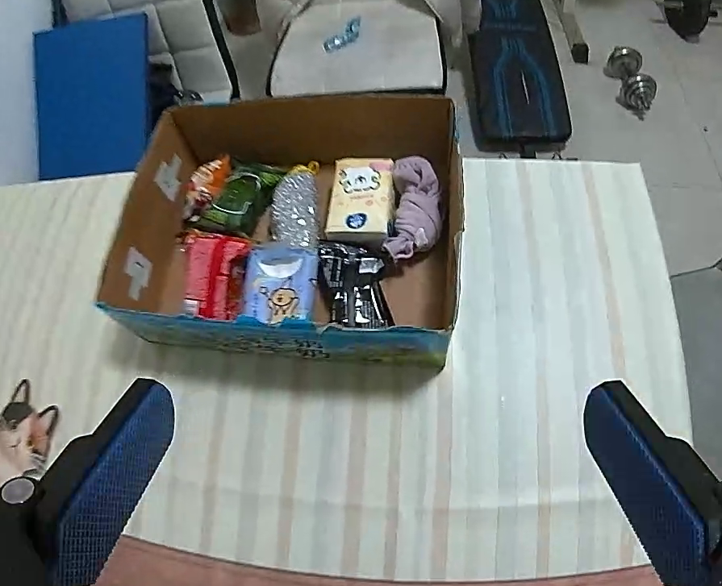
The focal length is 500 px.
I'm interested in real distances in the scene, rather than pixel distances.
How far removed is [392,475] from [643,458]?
37.2cm

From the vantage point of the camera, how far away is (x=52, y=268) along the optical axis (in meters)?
0.572

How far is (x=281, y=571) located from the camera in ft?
1.313

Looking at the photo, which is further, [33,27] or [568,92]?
[568,92]

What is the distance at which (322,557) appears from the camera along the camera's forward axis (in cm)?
40.4

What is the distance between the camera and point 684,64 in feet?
4.911

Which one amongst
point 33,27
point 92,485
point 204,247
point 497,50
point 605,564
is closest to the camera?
point 92,485

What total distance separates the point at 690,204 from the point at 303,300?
1.341 meters

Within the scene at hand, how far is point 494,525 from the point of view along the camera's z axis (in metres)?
0.397

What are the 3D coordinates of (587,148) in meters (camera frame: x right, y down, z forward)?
(0.698, -0.430, 1.378)

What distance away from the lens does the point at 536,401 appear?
0.437 metres

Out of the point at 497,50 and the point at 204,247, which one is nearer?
the point at 204,247

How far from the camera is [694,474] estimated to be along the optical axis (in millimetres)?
73

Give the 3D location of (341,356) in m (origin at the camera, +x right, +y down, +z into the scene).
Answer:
(-0.018, 0.059, 0.458)

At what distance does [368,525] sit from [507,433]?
149 mm

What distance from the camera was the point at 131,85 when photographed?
915 mm

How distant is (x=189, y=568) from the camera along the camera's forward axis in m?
0.405

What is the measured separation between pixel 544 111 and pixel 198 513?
135.5 cm

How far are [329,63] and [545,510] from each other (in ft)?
3.401

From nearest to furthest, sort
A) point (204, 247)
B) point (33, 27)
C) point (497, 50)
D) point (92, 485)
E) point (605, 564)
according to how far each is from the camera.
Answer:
point (92, 485) < point (605, 564) < point (204, 247) < point (33, 27) < point (497, 50)

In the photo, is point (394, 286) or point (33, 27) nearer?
point (394, 286)

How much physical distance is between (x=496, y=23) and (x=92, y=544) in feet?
5.541

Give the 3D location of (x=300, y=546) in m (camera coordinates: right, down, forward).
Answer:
(-0.055, 0.231, 0.410)
